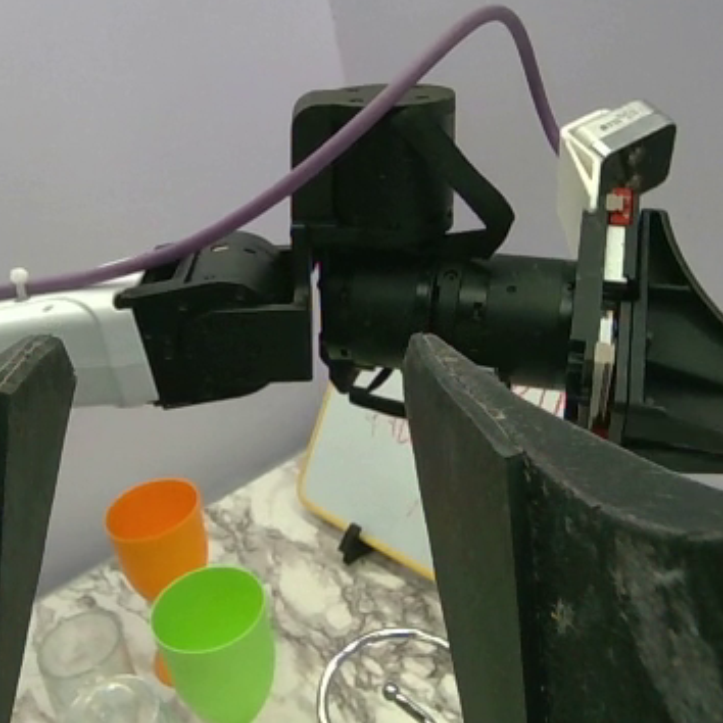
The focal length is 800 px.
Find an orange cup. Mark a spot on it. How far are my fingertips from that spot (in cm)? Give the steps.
Where the fingertips would meet: at (232, 356), depth ≈ 14.9 cm
Orange cup: at (156, 519), depth ≈ 71.0 cm
Ahead = object depth - fingertip depth = 71.0 - 14.9 = 56.1 cm
Right of the fingertips ≈ -9.0 cm
Down from the fingertips ≈ 21.9 cm
Straight-line distance = √(ahead² + right² + down²) = √(56.1² + (-9.0)² + 21.9²) = 60.9 cm
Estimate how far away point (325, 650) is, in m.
0.711
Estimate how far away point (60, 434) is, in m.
0.143
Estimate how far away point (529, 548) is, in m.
0.078
